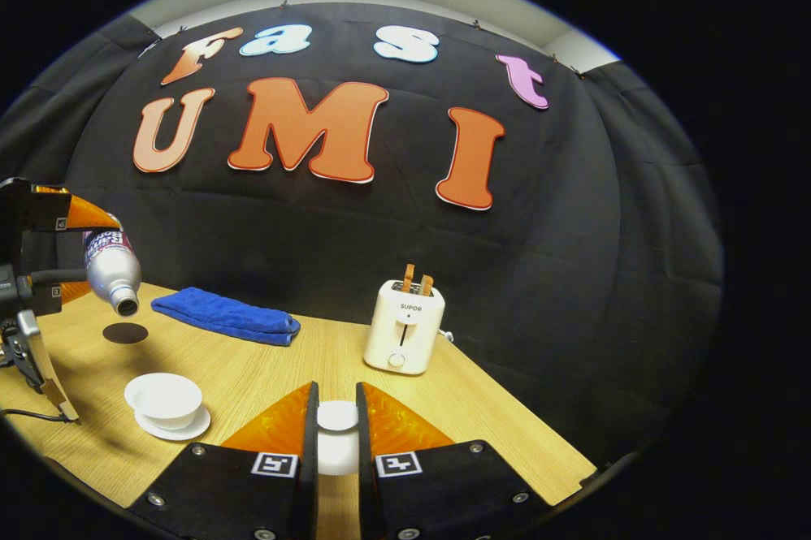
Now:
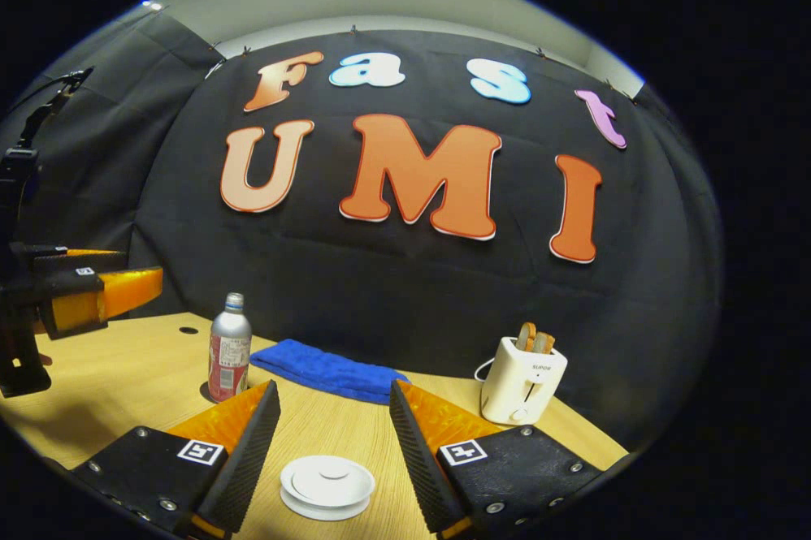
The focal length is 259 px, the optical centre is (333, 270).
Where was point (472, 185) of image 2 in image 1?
[351, 134]
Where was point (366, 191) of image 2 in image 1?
[251, 144]
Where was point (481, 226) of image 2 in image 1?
[359, 171]
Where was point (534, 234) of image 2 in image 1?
[419, 180]
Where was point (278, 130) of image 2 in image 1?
[184, 98]
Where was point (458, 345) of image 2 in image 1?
[347, 288]
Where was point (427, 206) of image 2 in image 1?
[306, 154]
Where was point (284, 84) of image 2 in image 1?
[200, 58]
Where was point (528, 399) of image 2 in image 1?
[404, 342]
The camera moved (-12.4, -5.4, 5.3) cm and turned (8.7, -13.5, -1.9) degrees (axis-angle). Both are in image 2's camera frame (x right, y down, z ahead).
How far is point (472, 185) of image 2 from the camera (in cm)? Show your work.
Match in image 1: (351, 134)
Lens distortion: too large to triangulate
Depth ≈ 47.8 cm
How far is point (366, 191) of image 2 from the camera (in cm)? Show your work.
Match in image 1: (251, 144)
Lens distortion: too large to triangulate
Depth ≈ 55.4 cm
